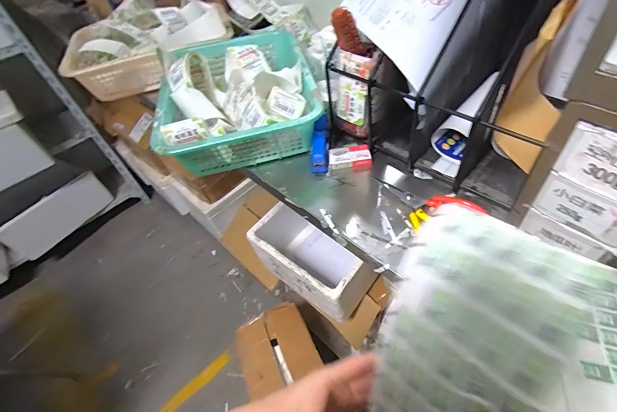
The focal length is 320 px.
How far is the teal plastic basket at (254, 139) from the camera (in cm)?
61.3
